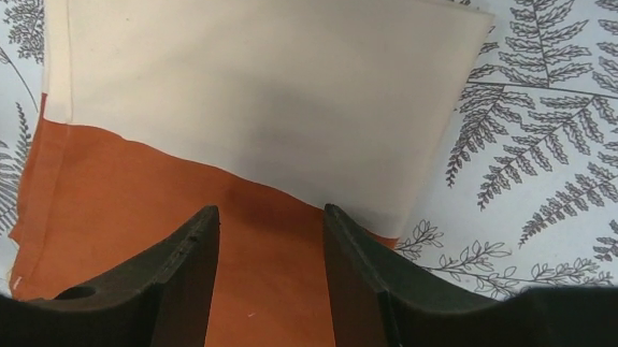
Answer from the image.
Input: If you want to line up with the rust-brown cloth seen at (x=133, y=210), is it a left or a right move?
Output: Left
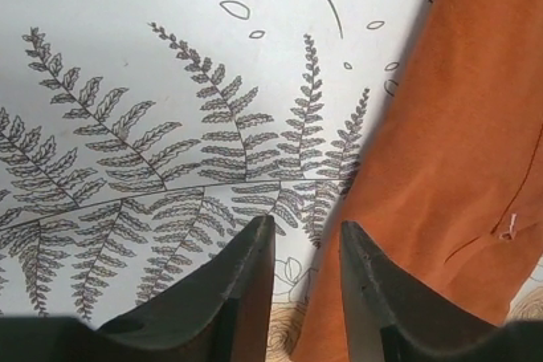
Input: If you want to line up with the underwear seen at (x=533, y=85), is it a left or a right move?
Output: Right
